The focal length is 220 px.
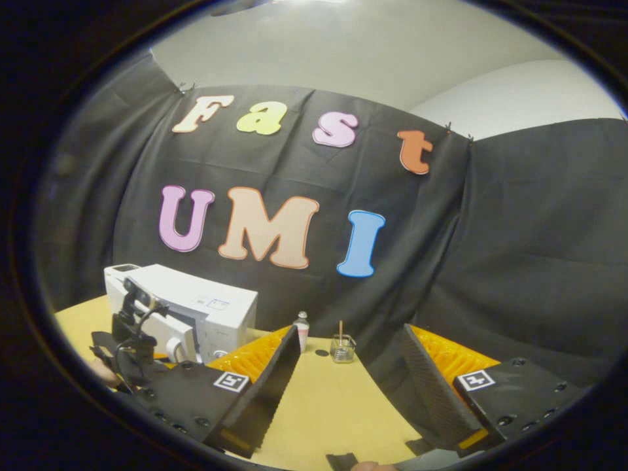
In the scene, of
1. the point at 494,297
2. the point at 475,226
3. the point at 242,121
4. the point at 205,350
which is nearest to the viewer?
the point at 205,350

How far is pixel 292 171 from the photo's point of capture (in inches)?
31.00

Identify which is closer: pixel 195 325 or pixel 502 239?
pixel 195 325

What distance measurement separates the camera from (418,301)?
770 millimetres

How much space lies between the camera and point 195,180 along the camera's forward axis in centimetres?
75.6

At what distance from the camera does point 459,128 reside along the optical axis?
3.132 ft

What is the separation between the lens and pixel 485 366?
57mm

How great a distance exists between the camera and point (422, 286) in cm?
76.7

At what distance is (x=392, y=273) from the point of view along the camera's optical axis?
767mm

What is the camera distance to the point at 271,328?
72.8 centimetres

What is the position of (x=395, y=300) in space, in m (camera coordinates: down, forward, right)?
(0.310, 0.783, 0.331)

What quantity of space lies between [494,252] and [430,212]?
13.34 inches

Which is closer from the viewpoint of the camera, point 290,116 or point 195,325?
point 195,325

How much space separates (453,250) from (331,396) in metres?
0.765

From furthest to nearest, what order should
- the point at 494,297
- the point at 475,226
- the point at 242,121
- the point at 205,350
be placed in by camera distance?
the point at 242,121
the point at 475,226
the point at 494,297
the point at 205,350

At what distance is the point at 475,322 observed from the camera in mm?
483

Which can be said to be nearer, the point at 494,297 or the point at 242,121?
the point at 494,297

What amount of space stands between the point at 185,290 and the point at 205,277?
0.896ft

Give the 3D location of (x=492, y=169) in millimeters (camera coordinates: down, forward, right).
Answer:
(-345, 623, 761)

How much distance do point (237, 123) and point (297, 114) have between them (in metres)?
0.285

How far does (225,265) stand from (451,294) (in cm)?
86.4

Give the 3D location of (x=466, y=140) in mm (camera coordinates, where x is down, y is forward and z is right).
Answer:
(-616, 811, 799)

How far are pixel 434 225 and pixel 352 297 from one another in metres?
0.479
